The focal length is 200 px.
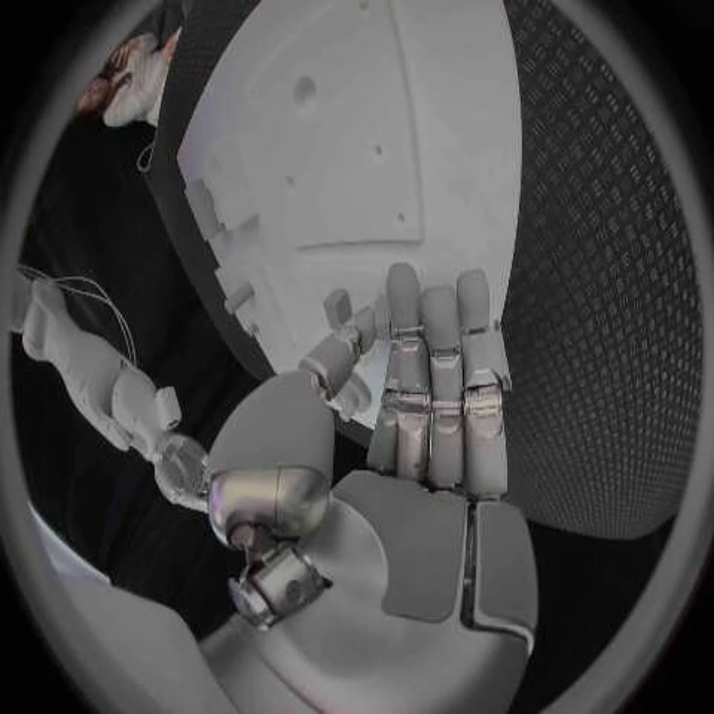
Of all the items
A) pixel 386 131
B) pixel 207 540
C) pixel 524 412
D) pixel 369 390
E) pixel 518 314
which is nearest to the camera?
pixel 386 131

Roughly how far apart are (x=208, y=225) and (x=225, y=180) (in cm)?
6.6

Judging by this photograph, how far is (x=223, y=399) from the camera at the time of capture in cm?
117.1

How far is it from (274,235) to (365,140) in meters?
0.119

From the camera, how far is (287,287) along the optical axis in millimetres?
200

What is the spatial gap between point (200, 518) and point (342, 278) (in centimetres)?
118.1

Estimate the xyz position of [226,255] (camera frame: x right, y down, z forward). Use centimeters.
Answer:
(-19.3, -11.8, 24.3)

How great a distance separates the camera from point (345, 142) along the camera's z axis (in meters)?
0.086

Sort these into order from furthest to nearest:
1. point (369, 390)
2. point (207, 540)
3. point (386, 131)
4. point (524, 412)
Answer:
point (207, 540)
point (369, 390)
point (524, 412)
point (386, 131)

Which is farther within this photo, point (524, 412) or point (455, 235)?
point (524, 412)

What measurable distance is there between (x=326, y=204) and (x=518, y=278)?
122 millimetres

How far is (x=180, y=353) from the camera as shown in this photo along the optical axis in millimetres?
902

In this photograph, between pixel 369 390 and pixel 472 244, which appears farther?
pixel 369 390

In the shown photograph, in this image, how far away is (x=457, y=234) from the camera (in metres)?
0.093

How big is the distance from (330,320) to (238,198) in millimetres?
132

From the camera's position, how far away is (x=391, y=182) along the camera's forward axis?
0.088m

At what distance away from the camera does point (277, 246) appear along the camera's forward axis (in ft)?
0.569

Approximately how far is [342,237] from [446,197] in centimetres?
6.8

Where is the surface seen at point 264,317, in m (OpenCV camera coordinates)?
(-0.131, -0.043, 0.257)

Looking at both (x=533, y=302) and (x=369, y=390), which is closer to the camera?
(x=533, y=302)

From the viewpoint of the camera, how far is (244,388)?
3.865ft

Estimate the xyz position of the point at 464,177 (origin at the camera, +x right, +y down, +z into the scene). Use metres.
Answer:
(0.050, -0.068, 0.074)

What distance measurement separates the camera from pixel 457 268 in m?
0.103
